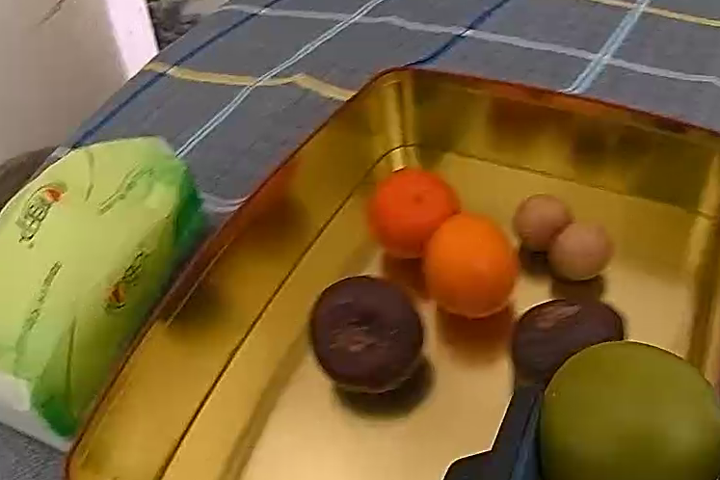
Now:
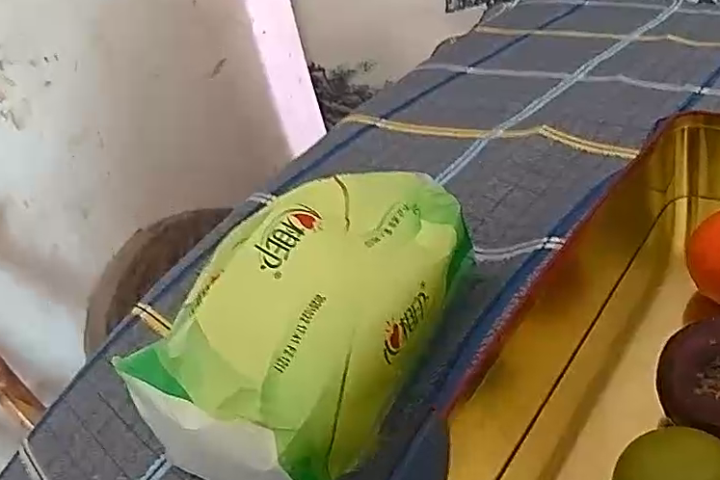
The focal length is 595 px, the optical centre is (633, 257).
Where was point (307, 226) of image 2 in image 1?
[56, 200]
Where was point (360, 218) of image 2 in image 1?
[99, 187]
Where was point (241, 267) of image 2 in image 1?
[5, 241]
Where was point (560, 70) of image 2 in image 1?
[342, 11]
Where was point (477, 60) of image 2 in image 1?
out of view
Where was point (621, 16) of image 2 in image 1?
out of view
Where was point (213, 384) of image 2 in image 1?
out of view
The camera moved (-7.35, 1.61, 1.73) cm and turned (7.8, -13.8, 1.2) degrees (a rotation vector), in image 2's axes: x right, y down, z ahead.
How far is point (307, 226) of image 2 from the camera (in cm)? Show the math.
In image 1: (56, 200)
Lens distortion: too large to triangulate
Depth by eye: about 18.2 cm
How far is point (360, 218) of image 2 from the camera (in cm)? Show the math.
In image 1: (99, 187)
Lens distortion: too large to triangulate
Depth by eye: about 20.2 cm
